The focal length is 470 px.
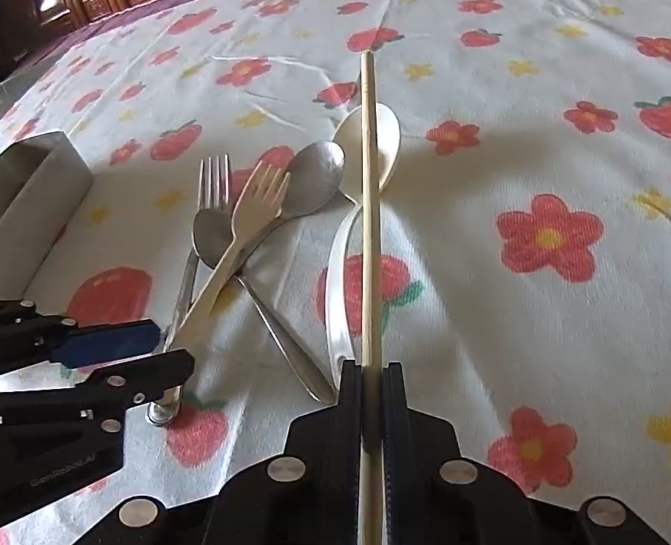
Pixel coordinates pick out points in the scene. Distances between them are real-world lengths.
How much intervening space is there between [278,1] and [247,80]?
8.49 inches

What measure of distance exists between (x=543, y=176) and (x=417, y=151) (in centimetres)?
8.0

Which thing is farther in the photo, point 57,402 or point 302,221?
point 302,221

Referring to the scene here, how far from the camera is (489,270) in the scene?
21.8cm

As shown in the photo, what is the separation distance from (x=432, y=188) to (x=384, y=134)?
0.04 meters

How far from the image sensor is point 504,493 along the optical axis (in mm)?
71

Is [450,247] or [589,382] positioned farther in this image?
[450,247]

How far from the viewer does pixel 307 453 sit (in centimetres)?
8.9

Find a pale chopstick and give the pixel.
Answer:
[368,220]

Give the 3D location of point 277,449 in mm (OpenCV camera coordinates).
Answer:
(-26, 76, 194)

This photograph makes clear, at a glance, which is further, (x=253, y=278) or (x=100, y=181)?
(x=100, y=181)

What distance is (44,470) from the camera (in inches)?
4.49

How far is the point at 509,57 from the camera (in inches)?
12.87

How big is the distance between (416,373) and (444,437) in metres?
0.11

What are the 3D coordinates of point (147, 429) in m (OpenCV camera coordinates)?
(-0.095, 0.079, 0.217)

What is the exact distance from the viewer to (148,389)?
18.4 cm

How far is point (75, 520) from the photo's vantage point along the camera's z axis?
0.631 feet

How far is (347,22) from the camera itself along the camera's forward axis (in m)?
0.44
